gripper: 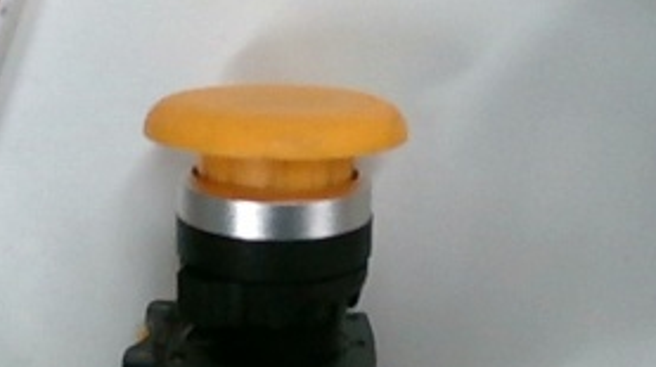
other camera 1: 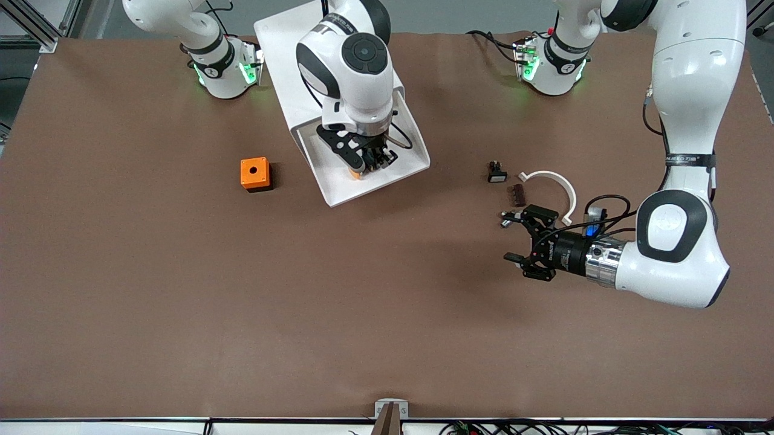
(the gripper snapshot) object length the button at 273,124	4.5 cm
